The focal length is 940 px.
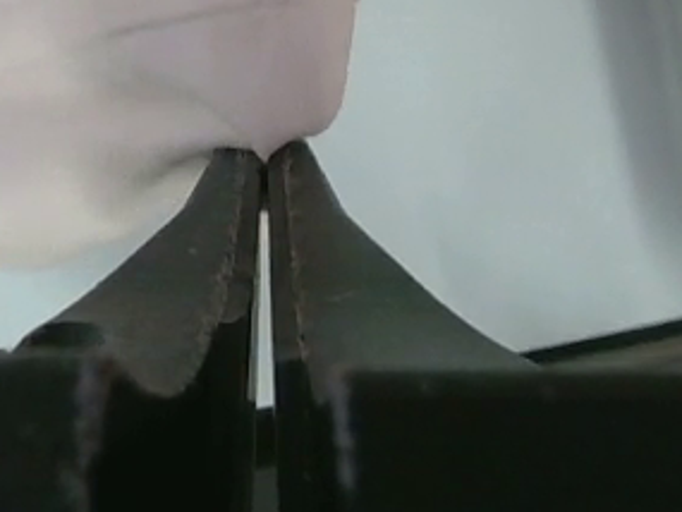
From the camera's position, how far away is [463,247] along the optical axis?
0.313m

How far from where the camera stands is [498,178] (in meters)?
0.297

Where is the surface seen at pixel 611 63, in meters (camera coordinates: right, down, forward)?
(0.079, -0.057, 0.275)

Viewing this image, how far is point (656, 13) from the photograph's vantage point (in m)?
0.266

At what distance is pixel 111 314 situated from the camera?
0.087 metres

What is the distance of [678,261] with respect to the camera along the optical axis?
32.5 cm

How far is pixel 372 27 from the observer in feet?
0.855

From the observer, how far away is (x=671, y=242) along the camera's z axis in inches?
12.58

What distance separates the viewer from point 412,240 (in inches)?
12.18

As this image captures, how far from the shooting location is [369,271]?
0.103 m

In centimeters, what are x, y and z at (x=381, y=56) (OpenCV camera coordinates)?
(1.1, -5.8, 26.6)

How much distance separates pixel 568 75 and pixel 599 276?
0.080 m

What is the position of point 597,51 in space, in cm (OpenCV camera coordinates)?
(7.4, -6.0, 27.2)
